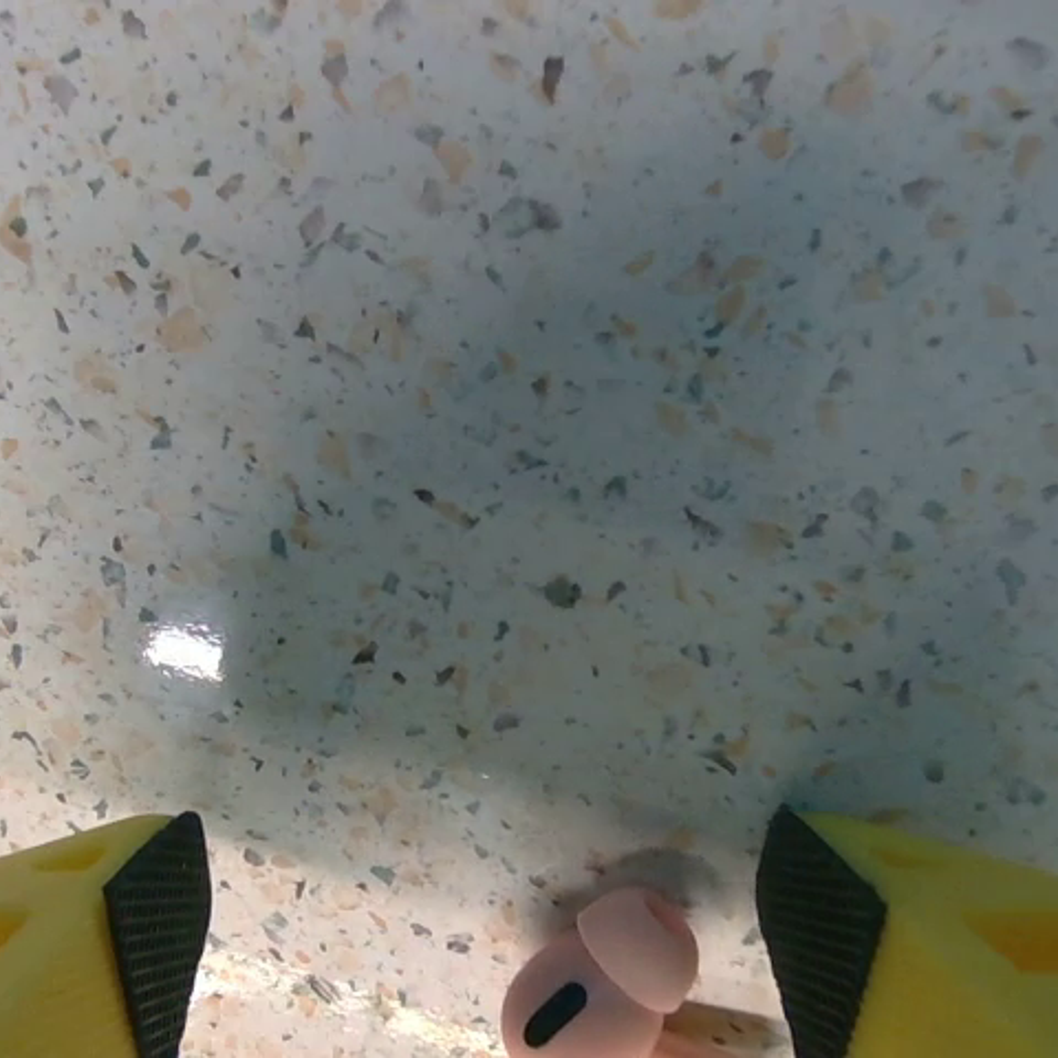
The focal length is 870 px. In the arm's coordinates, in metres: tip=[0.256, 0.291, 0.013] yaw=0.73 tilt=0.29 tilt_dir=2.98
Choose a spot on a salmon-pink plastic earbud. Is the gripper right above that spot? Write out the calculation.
Salmon-pink plastic earbud: pixel (596, 990)
Where the gripper would land: (490, 832)
Error right in the picture ~ 0.012 m
Error up in the picture ~ -0.013 m
Picture right, in the arm's axes = (cos(yaw), sin(yaw)) = (cos(0.73), sin(0.73)) = (0.745, 0.667)
Picture up, in the arm's axes = (-sin(yaw), cos(yaw)) = (-0.667, 0.745)
Move = error right * picture right + error up * picture up = 0.012 * (0.745, 0.667) + (-0.013) * (-0.667, 0.745) = (0.018, -0.002) m
Target = tip + move = (0.256, 0.291) + (0.018, -0.002) = (0.274, 0.289) m
Length of the move = sqrt(0.018**2 + (-0.002)**2) = 0.018 m
Lined up (within 0.02 m)? 0.018 < 0.02, so yes
